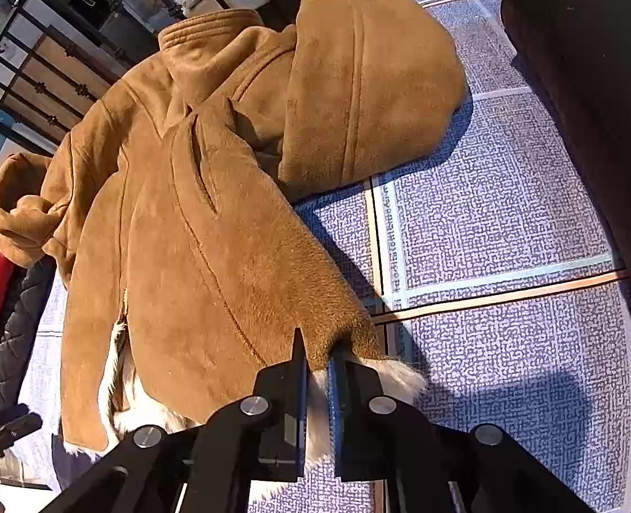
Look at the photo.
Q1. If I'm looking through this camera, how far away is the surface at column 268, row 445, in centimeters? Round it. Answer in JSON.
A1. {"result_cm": 7}

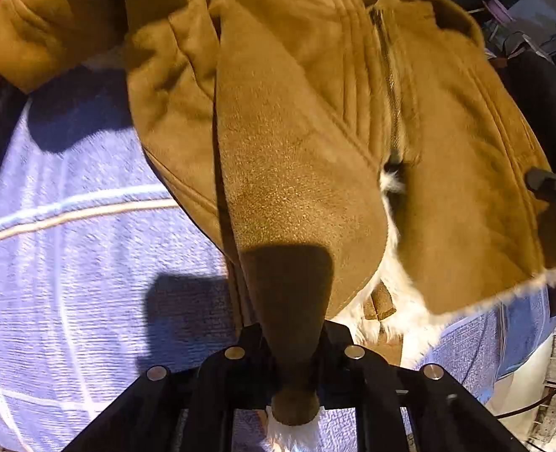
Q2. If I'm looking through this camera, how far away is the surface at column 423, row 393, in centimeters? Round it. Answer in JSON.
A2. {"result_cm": 5}

